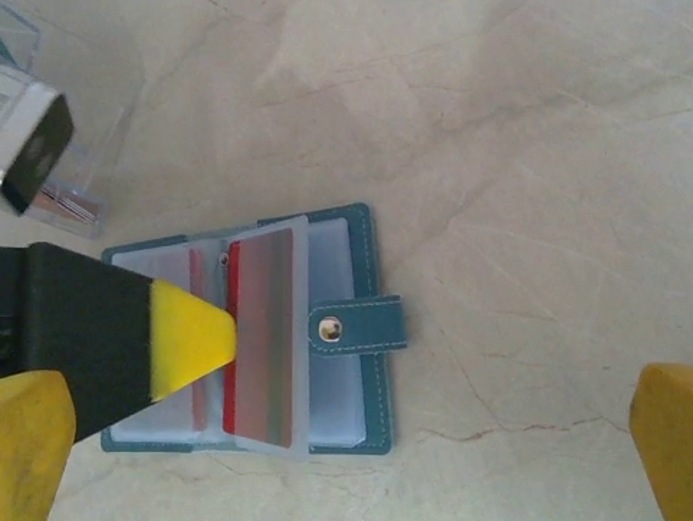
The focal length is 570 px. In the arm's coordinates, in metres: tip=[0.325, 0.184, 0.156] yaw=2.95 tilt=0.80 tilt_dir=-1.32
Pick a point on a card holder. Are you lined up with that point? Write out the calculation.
Card holder: at (345, 327)
Going straight down, the gripper lands at: (497, 358)
Error right in the image ~ -0.056 m
Error up in the image ~ 0.012 m
Image right, in the arm's axes = (cos(yaw), sin(yaw)) = (cos(2.95), sin(2.95)) = (-0.982, 0.190)
Image up, in the arm's axes = (-sin(yaw), cos(yaw)) = (-0.190, -0.982)
Move = error right * image right + error up * image up = -0.056 * (-0.982, 0.190) + 0.012 * (-0.190, -0.982) = (0.053, -0.022) m
Goal = tip + move = (0.325, 0.184) + (0.053, -0.022) = (0.378, 0.162) m
Distance to move = sqrt(0.053**2 + (-0.022)**2) = 0.057 m
Lined up (within 0.02 m)? 0.057 >= 0.02, so no
